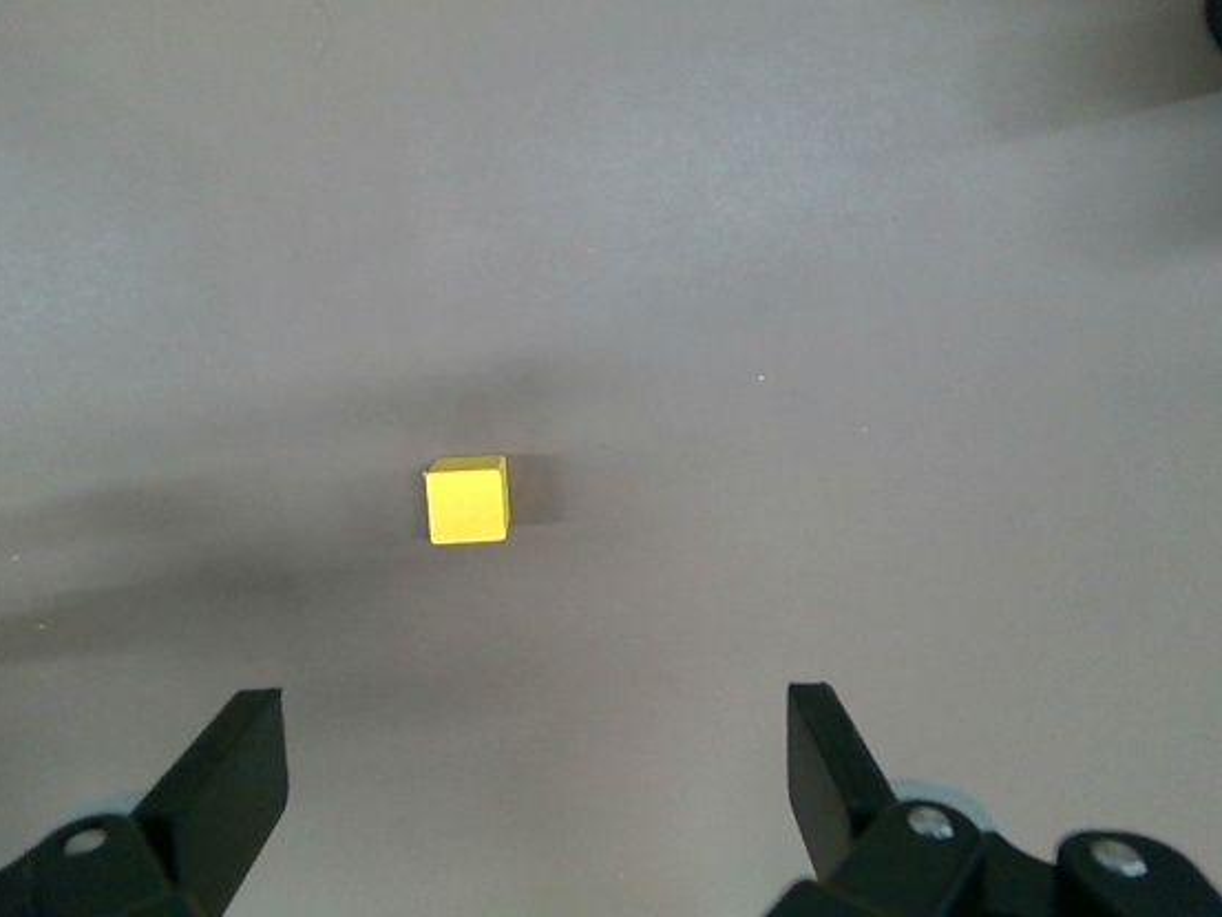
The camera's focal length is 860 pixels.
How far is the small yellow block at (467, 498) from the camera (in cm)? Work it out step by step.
Real span ≈ 5.5 cm
Opposite edges: (465, 459), (470, 542)
Span in the image = √((470 − 465)² + (542 − 459)²) = 83 px
Depth = focal length × real span ÷ span in the image = 860 × 5.5 ÷ 83 = 57.0 cm
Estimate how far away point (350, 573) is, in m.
0.622
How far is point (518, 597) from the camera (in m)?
0.623
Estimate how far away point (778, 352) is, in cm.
59.1
